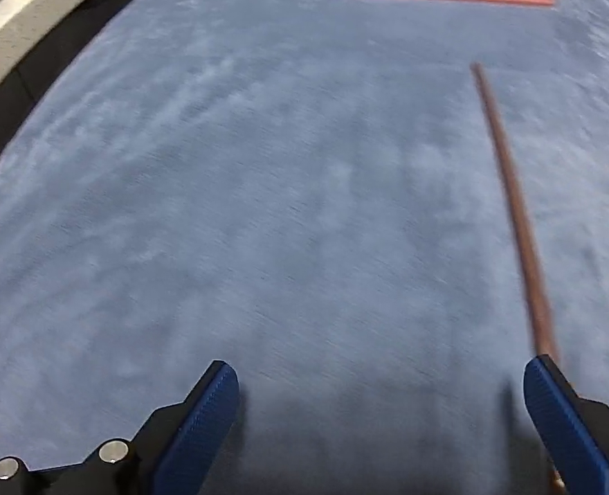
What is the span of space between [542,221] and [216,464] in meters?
0.16

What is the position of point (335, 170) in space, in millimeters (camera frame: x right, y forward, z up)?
(13, 185, 34)

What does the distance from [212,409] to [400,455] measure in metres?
0.06

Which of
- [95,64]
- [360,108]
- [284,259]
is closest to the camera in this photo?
[284,259]

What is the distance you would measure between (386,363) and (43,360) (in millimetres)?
142

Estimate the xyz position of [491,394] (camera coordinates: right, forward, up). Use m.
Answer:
(0.060, 0.125, -0.049)

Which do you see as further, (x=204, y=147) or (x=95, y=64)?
(x=95, y=64)

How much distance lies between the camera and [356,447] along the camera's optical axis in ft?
0.40

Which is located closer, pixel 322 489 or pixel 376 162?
pixel 322 489

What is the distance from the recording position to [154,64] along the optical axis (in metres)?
0.26

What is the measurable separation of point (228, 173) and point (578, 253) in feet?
0.52

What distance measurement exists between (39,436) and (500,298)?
0.19 metres

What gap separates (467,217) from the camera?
0.538ft

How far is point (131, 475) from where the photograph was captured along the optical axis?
73mm

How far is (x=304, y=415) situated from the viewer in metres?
0.13

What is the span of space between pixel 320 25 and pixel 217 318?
0.688 ft

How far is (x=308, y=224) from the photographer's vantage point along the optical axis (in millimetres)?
171

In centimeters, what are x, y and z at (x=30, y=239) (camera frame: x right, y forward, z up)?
(-14.6, 19.1, 0.4)

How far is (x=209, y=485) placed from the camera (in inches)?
4.80

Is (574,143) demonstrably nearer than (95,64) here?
Yes

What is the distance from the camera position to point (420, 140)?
19.0 centimetres

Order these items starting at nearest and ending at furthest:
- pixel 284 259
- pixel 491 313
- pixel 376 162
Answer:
pixel 491 313 → pixel 284 259 → pixel 376 162

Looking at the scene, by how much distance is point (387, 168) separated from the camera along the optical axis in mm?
183
